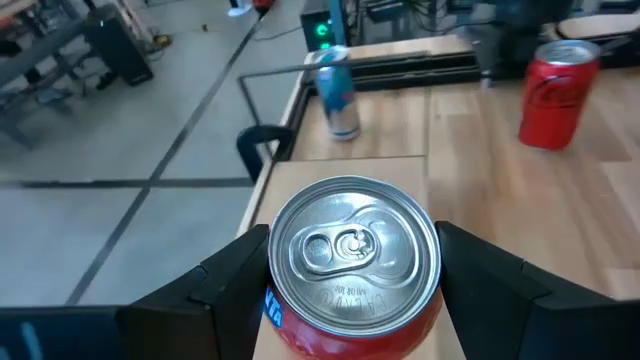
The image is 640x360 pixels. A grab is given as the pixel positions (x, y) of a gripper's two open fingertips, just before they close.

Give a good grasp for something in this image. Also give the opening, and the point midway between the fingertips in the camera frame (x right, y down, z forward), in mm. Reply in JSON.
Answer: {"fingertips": [[305, 81], [359, 68]], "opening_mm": 78, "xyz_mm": [15, -154, 462]}

